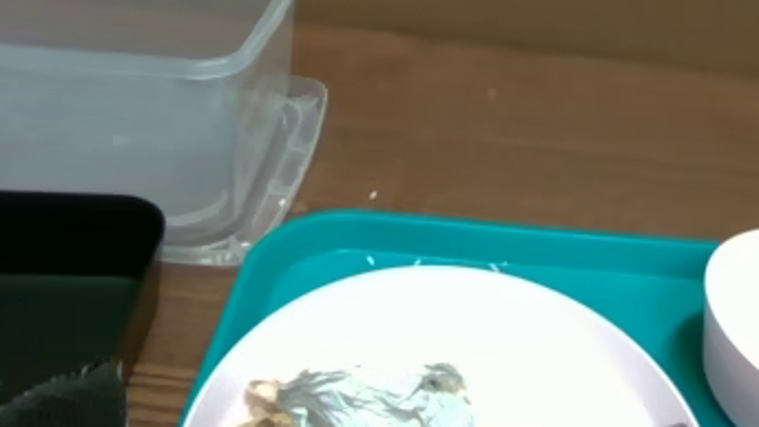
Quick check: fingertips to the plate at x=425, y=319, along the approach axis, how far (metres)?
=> 0.181 metres ahead.
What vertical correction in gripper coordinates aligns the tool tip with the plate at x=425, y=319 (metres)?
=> You'd move 0.143 metres down.
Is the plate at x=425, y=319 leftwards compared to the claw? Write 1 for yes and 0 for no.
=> 1
